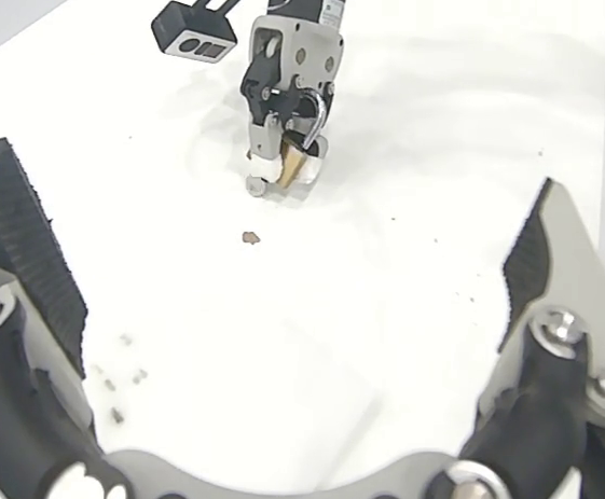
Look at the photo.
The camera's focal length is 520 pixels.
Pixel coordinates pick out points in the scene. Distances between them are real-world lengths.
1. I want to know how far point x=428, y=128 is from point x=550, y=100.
That's roughly 5.4in.
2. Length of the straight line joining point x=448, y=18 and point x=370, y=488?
Roughly 23.6in in a straight line.
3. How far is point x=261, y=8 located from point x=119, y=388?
~17.1in
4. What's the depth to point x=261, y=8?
Looks like 21.9in.
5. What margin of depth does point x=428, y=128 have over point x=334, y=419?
About 5.6in further away.
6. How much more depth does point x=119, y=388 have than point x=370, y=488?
Approximately 9.9in.
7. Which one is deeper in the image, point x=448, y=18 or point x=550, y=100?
Farther: point x=448, y=18
